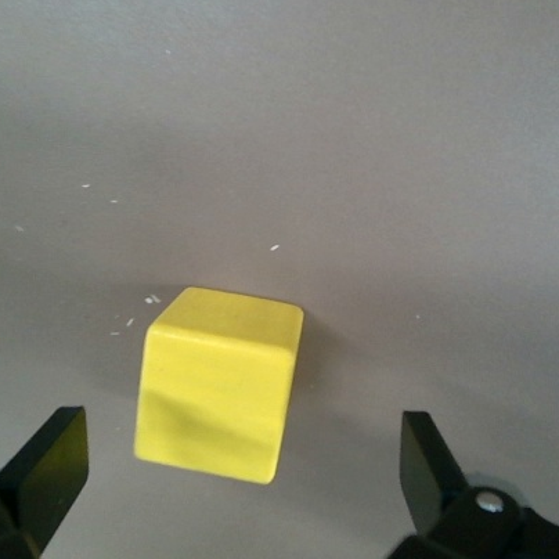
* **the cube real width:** 4.9 cm
